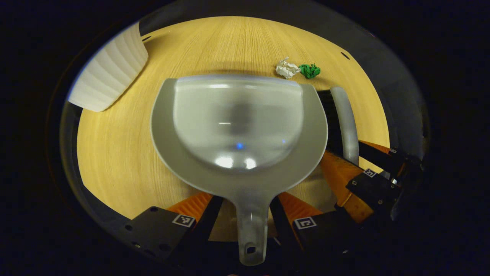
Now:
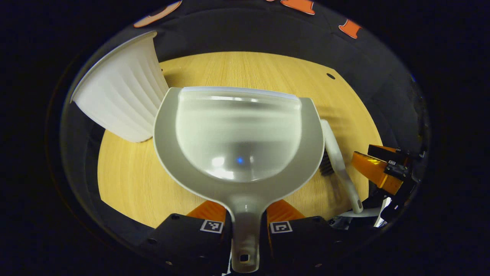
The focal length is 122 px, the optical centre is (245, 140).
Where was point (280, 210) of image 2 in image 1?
on the gripper
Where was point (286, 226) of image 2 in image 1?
on the gripper
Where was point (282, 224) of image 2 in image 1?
on the gripper
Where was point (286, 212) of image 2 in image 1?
on the gripper
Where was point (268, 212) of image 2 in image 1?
on the gripper
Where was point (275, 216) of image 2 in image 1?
on the gripper
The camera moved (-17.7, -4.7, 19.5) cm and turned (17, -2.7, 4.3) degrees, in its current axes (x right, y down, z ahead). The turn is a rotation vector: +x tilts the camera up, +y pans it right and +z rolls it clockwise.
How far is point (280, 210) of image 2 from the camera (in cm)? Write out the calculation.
Match in image 1: it moves with the camera, so can't triangulate
Estimated depth ≈ 8.8 cm
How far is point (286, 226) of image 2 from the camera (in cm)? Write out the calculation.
Match in image 1: it moves with the camera, so can't triangulate
Estimated depth ≈ 6.0 cm
